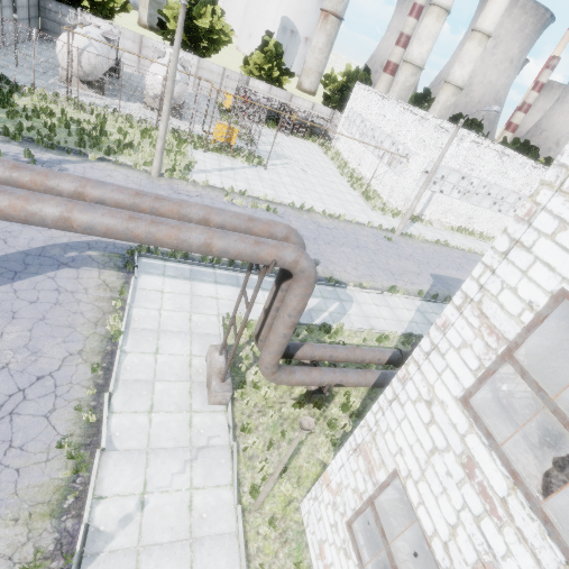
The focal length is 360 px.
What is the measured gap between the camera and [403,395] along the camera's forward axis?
20.2 feet

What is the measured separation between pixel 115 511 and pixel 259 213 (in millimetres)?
16745

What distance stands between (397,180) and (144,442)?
29.7 metres

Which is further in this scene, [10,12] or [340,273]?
[10,12]

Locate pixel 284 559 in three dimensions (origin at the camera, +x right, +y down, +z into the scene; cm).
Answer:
(4, 599, 807)

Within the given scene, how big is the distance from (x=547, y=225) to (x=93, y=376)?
10.7m

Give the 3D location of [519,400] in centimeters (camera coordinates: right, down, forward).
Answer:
(503, 246, 742)

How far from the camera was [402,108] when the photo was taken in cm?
3255

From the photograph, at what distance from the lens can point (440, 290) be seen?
21959 millimetres

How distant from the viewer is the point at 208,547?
7.80m

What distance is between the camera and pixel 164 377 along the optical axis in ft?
35.2

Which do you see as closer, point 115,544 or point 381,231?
point 115,544

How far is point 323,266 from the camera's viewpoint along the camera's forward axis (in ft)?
63.2

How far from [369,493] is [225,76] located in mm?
46346

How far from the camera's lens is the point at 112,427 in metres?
9.18

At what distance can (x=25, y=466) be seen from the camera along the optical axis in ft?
26.3

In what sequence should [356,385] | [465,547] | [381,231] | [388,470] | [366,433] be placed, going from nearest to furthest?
1. [465,547]
2. [388,470]
3. [366,433]
4. [356,385]
5. [381,231]

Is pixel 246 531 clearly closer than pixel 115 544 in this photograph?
No

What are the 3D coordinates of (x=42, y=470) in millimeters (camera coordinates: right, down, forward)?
(-5032, 3879, 8039)

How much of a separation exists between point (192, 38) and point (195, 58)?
8.58 ft

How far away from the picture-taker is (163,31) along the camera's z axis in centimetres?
4122

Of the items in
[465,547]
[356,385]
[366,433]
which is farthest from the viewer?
[356,385]

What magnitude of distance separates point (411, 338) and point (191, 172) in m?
16.8
